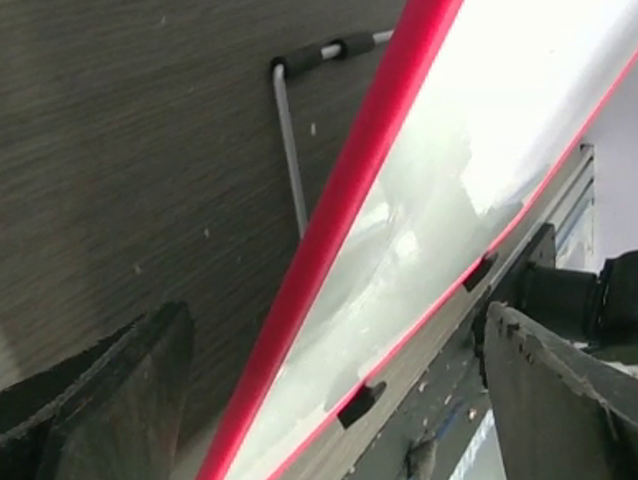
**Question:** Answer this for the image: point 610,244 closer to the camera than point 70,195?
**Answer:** nope

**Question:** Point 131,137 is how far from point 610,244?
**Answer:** 0.758 metres

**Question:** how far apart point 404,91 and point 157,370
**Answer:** 0.067 metres

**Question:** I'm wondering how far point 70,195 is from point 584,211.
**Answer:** 0.709 metres

